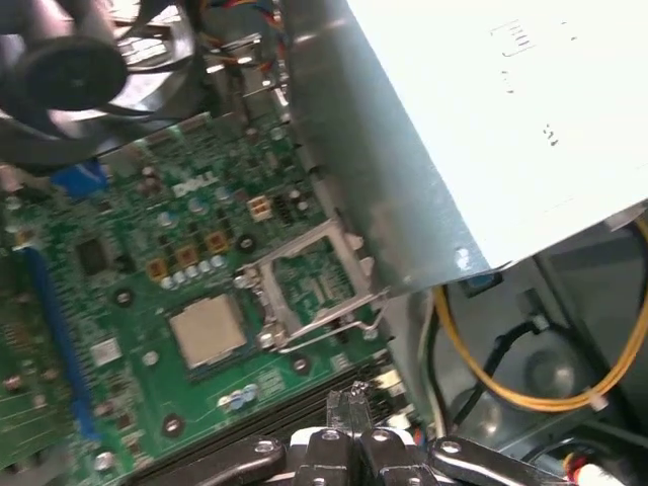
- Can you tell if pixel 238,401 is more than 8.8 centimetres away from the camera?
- Yes.
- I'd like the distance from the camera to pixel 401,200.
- That's 13.2 centimetres.
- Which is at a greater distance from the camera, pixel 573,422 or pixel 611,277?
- Pixel 573,422, it's more distant.
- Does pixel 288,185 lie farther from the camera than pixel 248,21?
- Yes.
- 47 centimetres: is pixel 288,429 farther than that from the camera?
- No.
